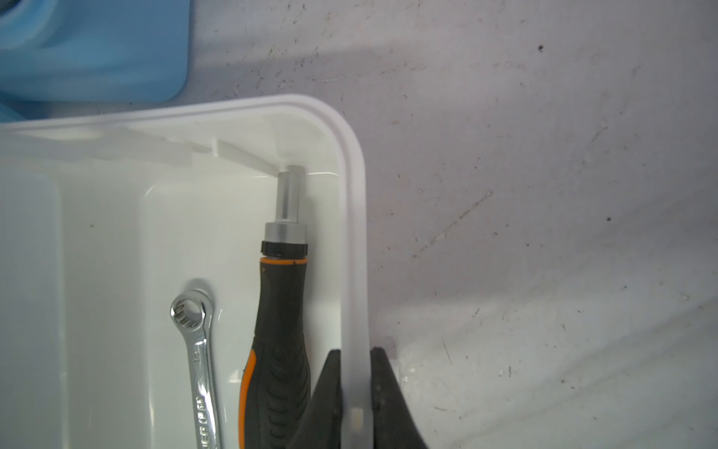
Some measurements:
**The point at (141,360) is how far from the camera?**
roughly 15 centimetres

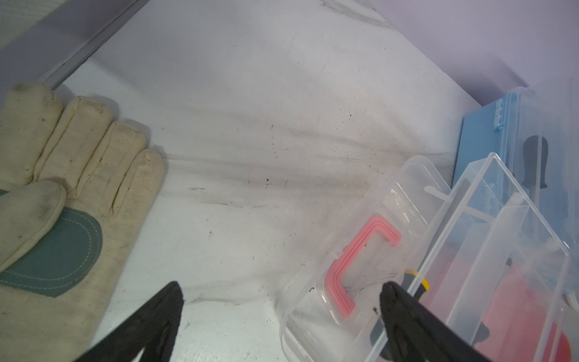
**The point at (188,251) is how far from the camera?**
roughly 21 centimetres

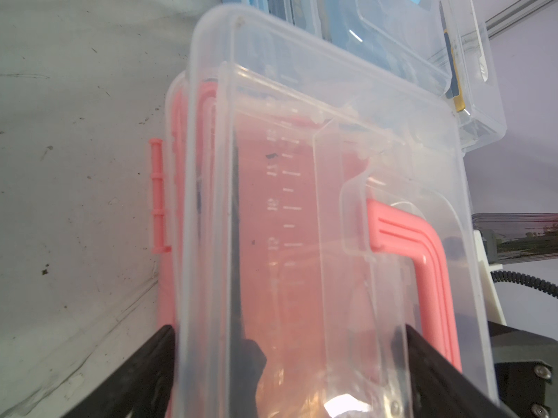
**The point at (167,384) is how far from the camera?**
roughly 9 centimetres

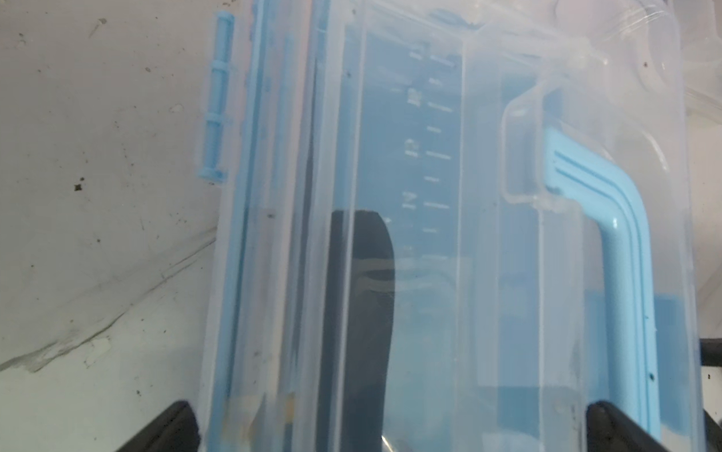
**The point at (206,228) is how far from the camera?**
roughly 18 centimetres

